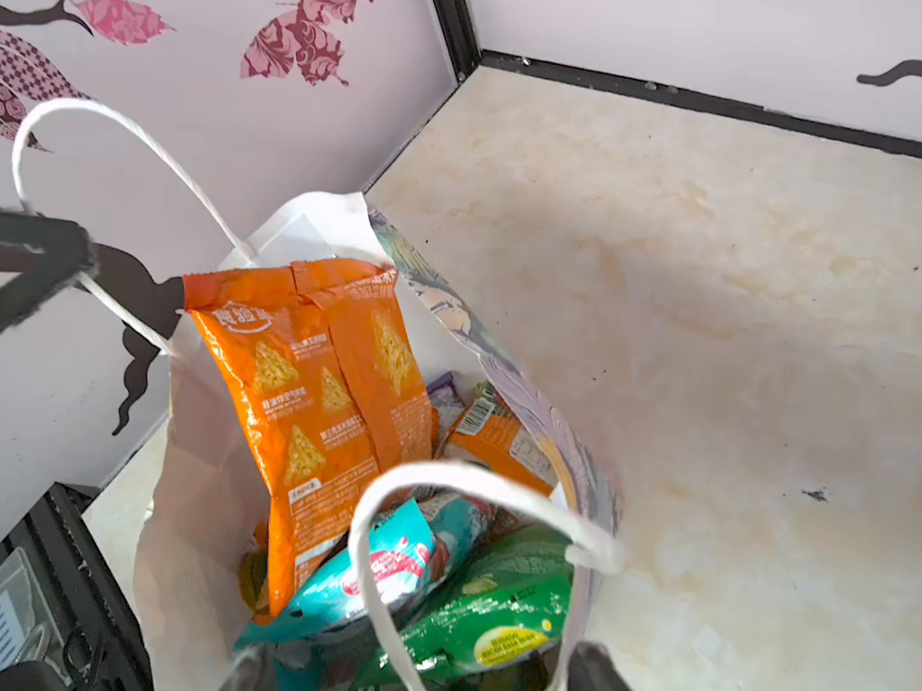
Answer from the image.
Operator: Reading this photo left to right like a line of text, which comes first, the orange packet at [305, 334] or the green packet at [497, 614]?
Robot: the orange packet
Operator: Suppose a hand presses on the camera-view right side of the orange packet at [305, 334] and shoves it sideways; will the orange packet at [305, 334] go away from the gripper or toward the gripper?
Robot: away from the gripper
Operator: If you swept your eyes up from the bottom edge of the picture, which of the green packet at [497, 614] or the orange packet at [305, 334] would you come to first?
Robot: the green packet
